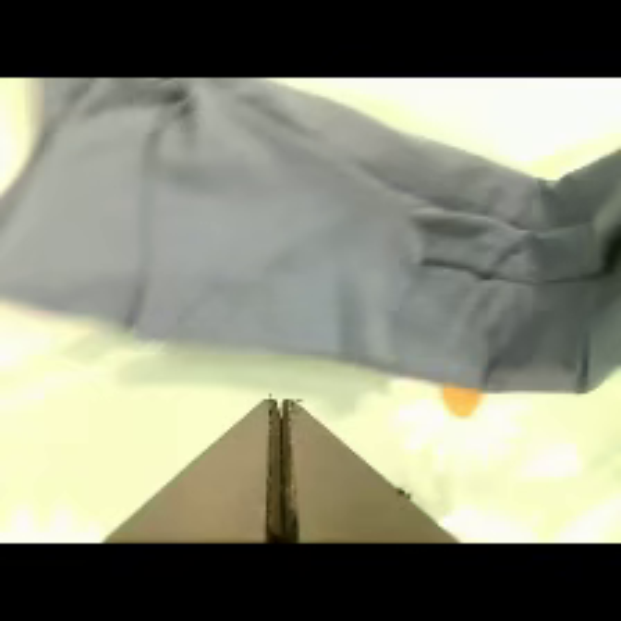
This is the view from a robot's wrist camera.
[request] Find the depth of pixel <508, 433>.
[A] 27 cm
[B] 8 cm
[C] 49 cm
[D] 15 cm
[reply] [C]
[request] Judging by depth only, is pixel <433, 187> nearer to the viewer than pixel <31, 397>?
[A] No
[B] Yes
[reply] [A]
[request] how far apart pixel <572, 314> and pixel <478, 117>
[A] 36 cm
[B] 17 cm
[C] 4 cm
[D] 8 cm
[reply] [B]
[request] What's the depth to pixel <566, 522>?
[A] 14 cm
[B] 27 cm
[C] 50 cm
[reply] [C]
[request] If I drew a straight line from pixel <433, 187> to pixel <31, 397>, how long would it be?
[A] 30 cm
[B] 14 cm
[reply] [A]
[request] What's the camera's distance to pixel <572, 314>?
[A] 27 cm
[B] 52 cm
[reply] [B]
[request] What's the depth to pixel <189, 414>?
[A] 39 cm
[B] 73 cm
[reply] [A]
[request] Give me the depth of pixel <478, 117>.
[A] 49 cm
[B] 26 cm
[reply] [A]
